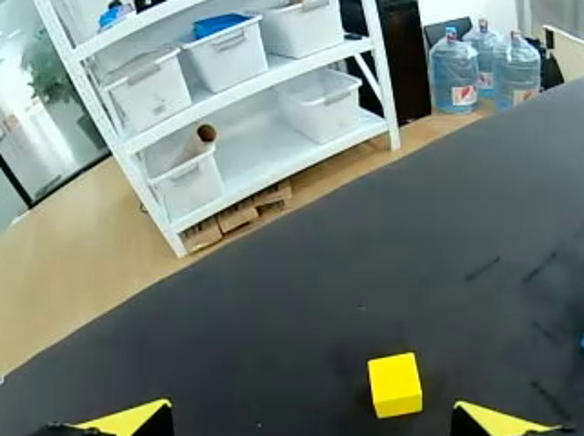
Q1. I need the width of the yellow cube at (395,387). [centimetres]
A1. It's about 2.9 cm across.

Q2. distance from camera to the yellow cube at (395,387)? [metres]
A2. That's 0.218 m.

